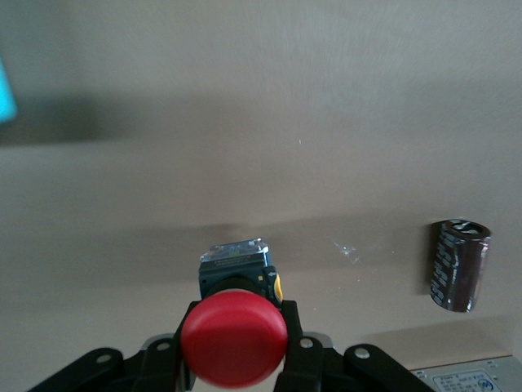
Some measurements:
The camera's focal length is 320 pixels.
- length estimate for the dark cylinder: 64 millimetres
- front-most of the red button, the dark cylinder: The red button
